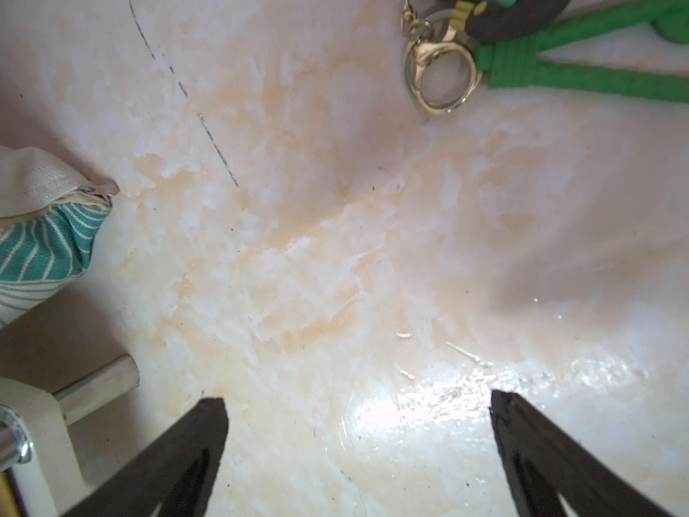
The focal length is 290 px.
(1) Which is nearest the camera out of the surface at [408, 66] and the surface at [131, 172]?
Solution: the surface at [408, 66]
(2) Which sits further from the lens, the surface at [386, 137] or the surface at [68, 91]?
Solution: the surface at [68, 91]
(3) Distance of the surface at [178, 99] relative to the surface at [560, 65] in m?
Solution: approximately 0.18 m
